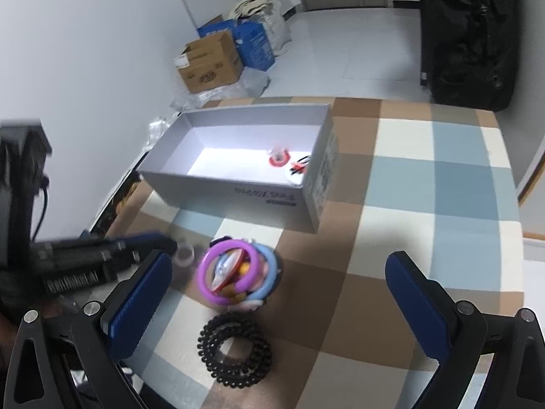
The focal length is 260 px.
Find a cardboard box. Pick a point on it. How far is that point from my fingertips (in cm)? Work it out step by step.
Where the fingertips would meet: pixel (282, 248), depth ≈ 12.9 cm
Cardboard box: pixel (209, 164), depth ≈ 30.7 cm
Ahead = object depth - fingertip depth = 30.7 - 12.9 = 17.8 cm
Right of the fingertips ≈ -8.7 cm
Down from the fingertips ≈ -5.4 cm
Total distance = √(ahead² + right² + down²) = √(17.8² + (-8.7)² + (-5.4)²) = 20.5 cm
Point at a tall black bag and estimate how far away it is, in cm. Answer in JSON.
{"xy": [470, 26], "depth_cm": 26.0}
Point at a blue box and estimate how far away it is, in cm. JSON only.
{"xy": [251, 40], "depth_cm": 120.3}
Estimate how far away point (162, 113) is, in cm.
111.5
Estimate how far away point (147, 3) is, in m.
0.872
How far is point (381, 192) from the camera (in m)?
0.216
